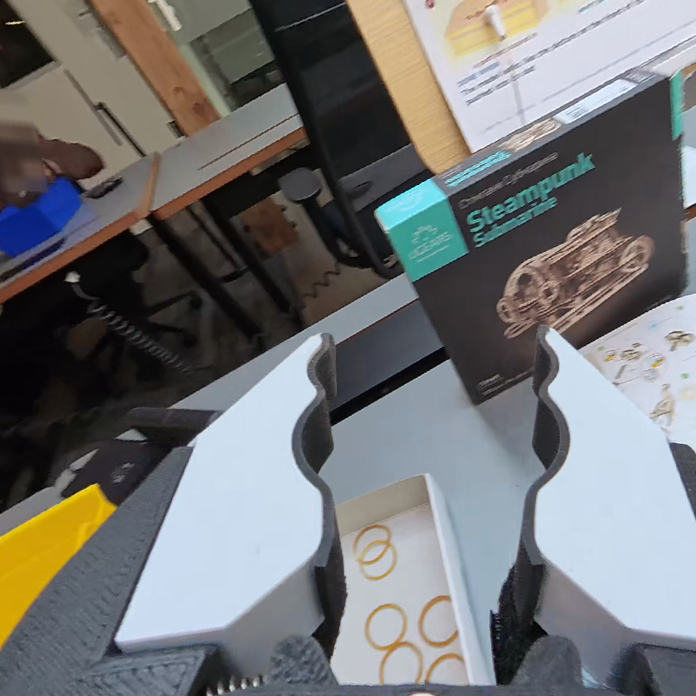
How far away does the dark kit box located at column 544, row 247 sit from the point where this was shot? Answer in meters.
0.320
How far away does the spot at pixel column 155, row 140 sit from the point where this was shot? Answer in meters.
4.366
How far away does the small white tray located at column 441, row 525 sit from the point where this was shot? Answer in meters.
0.301
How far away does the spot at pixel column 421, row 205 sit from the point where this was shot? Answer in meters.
0.300
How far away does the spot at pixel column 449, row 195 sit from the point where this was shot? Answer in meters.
0.294
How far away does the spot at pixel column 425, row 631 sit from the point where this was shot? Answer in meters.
0.288
